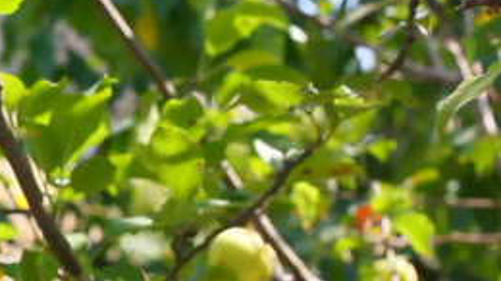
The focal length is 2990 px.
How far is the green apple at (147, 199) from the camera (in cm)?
241.5
